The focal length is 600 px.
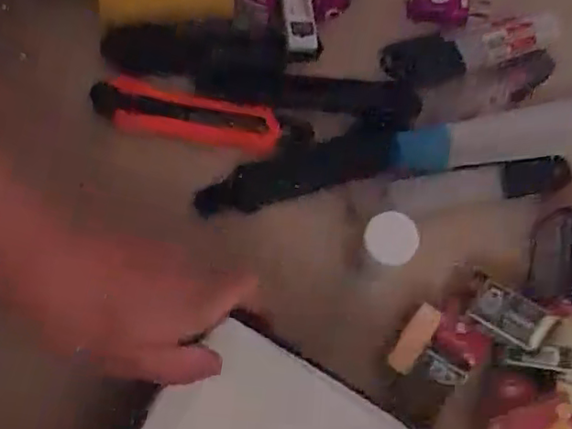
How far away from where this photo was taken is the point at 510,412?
14.54 inches

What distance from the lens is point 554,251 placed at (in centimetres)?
38.5

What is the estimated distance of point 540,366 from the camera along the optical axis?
38.7 cm

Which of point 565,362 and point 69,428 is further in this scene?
point 565,362

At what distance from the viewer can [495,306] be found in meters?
0.387

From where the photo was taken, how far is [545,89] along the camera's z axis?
41.7cm

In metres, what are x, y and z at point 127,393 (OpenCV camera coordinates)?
(-0.086, 0.098, 0.329)

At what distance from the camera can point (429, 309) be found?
39.2 cm

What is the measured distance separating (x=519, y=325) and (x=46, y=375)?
283 millimetres

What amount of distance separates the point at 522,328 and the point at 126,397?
244 mm

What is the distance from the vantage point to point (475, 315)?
0.390 meters

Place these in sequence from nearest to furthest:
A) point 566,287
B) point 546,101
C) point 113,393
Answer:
1. point 113,393
2. point 566,287
3. point 546,101

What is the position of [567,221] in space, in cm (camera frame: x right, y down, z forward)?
(18.4, 0.4, 38.8)

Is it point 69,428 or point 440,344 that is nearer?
point 69,428

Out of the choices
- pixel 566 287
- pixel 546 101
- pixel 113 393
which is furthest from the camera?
pixel 546 101

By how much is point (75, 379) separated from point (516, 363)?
27.1cm

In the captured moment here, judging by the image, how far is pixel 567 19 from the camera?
35.2 cm

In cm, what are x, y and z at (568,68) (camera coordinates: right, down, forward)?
(18.9, -9.8, 39.6)

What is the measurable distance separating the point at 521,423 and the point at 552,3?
9.85 inches

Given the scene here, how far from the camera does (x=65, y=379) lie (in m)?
0.327

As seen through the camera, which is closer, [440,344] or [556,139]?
[440,344]

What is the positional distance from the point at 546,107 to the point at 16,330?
0.377 meters

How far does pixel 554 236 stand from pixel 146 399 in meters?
0.273
